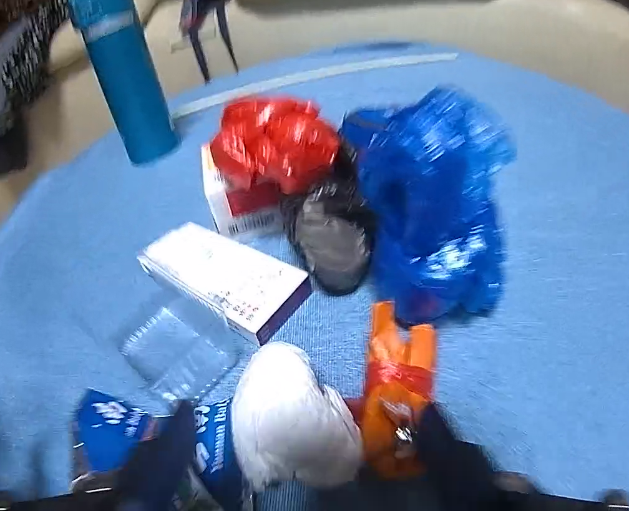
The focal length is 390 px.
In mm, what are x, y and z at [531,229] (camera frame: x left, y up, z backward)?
(-146, 21, -231)

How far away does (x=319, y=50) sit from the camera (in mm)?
675

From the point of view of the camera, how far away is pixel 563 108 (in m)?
0.401

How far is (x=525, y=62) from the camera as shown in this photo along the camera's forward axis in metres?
0.596

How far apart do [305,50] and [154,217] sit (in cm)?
54.4

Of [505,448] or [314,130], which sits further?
[314,130]

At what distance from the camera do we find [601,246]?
0.210 m

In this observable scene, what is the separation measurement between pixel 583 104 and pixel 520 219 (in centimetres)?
35.0

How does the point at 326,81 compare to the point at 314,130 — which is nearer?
the point at 314,130

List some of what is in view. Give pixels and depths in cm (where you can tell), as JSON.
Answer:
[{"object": "clear tray", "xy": [173, 349]}, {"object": "blue wrapper", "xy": [111, 418], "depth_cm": 14.6}, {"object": "white carton", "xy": [223, 274], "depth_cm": 21.1}, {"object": "black bag", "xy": [336, 237], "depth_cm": 18.4}, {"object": "white wad", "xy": [298, 424], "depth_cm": 11.5}, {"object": "blue bag", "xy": [435, 199], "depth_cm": 14.7}]

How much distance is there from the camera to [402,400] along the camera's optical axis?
5.13 inches

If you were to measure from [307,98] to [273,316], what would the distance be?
14.27 inches

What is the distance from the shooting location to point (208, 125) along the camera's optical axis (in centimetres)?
45.1

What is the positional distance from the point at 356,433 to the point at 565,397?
10.5cm

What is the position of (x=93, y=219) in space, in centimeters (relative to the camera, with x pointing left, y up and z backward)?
(21.1, 4.0, -32.5)

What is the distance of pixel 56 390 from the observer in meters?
0.182

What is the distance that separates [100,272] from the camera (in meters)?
0.260

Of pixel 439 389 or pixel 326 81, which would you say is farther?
pixel 326 81
